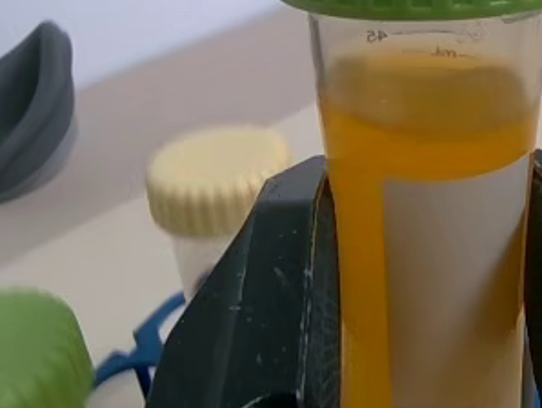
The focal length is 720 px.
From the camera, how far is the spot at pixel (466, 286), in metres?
0.083
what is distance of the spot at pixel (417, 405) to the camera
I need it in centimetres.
9.2
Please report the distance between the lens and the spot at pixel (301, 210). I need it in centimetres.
8.1
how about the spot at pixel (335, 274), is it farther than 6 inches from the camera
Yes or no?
no
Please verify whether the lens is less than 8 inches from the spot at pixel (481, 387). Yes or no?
yes
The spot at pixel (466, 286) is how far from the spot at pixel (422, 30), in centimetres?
3.2
